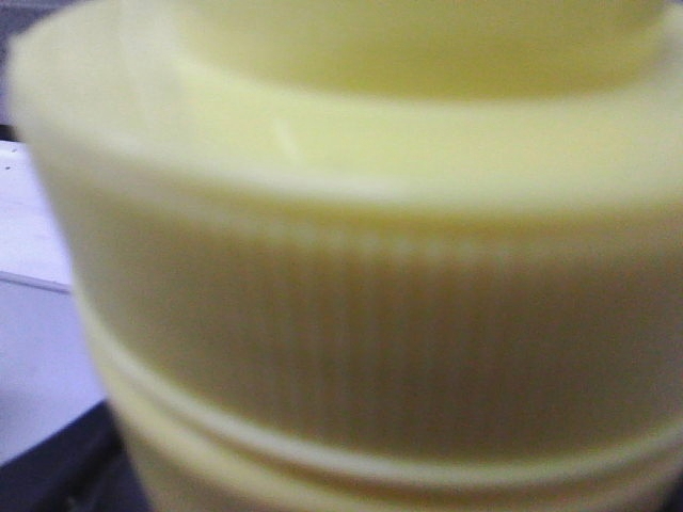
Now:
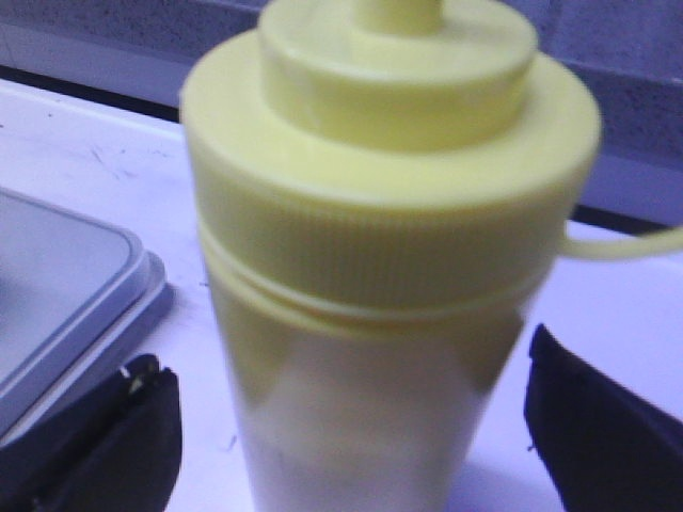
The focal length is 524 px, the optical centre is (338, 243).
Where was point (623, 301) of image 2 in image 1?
out of view
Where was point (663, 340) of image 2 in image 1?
out of view
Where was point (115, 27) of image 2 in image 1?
hidden
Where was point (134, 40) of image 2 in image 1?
hidden
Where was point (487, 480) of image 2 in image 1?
out of view
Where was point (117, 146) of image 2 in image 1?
hidden
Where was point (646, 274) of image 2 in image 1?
out of view
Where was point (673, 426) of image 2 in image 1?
on the gripper
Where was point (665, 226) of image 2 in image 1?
out of view
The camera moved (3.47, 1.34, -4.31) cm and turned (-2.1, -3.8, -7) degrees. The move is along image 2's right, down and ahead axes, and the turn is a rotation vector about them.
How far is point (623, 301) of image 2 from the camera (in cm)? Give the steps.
In image 1: out of view, so can't triangulate
Estimated depth ≈ 27.8 cm
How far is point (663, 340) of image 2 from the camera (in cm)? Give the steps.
In image 1: out of view, so can't triangulate
Estimated depth ≈ 25.9 cm
